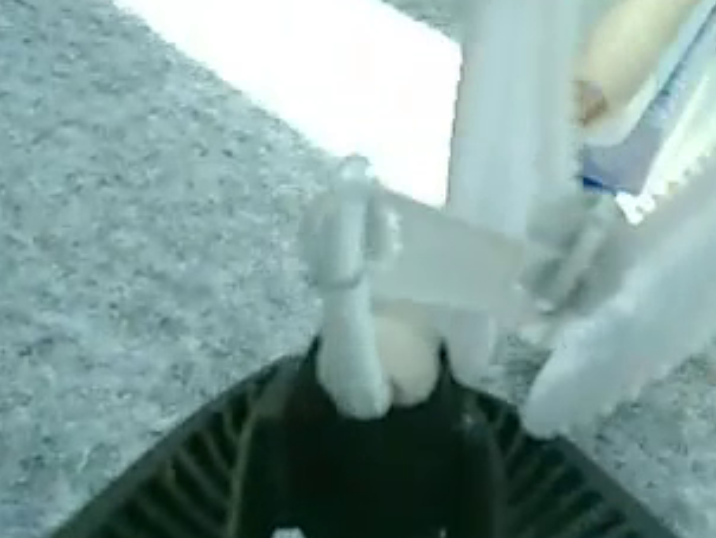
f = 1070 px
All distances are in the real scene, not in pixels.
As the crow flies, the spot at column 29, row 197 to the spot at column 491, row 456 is 0.20 meters.
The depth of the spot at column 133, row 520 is 0.10 meters.
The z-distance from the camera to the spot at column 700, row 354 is 0.26 meters.
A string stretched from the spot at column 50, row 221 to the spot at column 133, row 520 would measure 0.19 meters.
